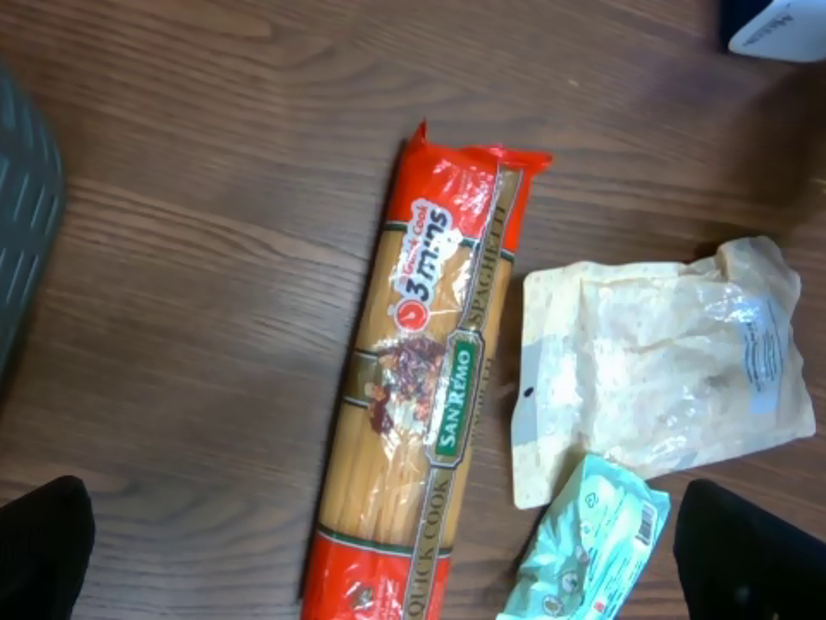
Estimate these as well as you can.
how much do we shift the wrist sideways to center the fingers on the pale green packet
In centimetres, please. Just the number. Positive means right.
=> 13.8
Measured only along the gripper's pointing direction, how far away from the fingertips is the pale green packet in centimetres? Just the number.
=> 17.7
